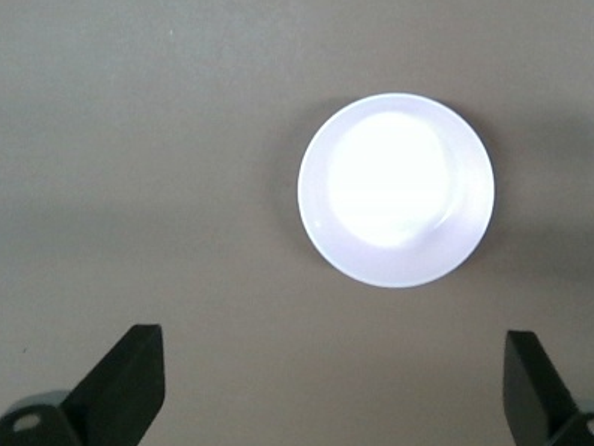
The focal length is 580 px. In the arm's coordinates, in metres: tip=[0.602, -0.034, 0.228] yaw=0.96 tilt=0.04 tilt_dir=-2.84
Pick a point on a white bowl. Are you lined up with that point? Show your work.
White bowl: pixel (394, 186)
Spot straight below the gripper: (368, 216)
Error right in the image ≈ 0.018 m
Error up in the image ≈ 0.020 m
Image right, in the arm's axes = (cos(yaw), sin(yaw)) = (cos(0.96), sin(0.96)) = (0.574, 0.819)
Image up, in the arm's axes = (-sin(yaw), cos(yaw)) = (-0.819, 0.574)
Move = error right · image right + error up · image up = 0.018 · (0.574, 0.819) + 0.020 · (-0.819, 0.574) = (-0.006, 0.026) m
Target = tip + move = (0.602, -0.034) + (-0.006, 0.026) = (0.596, -0.008) m
Distance to move = √((-0.006)² + 0.026²) = 0.027 m
Lined up (within 0.02 m)? 0.027 ≥ 0.02, so no
